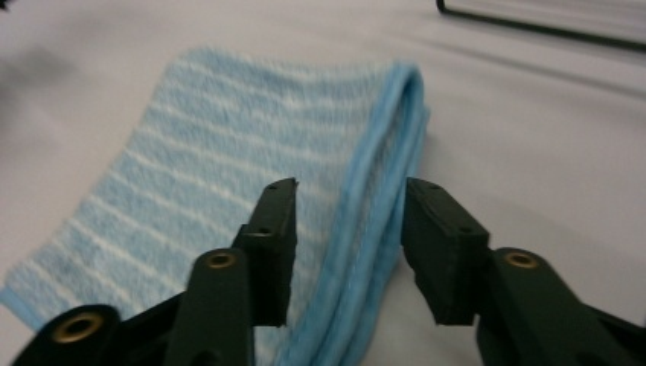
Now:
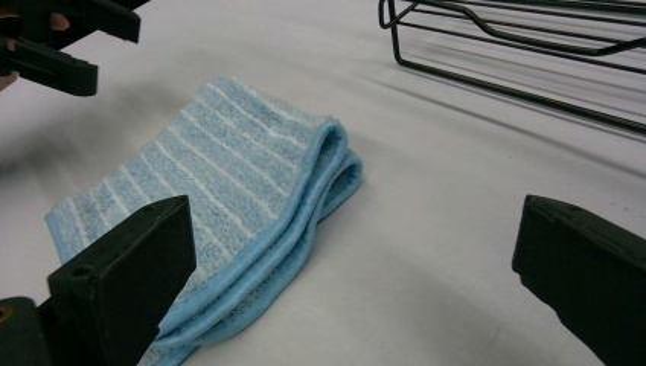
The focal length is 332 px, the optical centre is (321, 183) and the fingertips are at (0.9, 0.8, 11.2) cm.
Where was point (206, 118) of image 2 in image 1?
[191, 105]
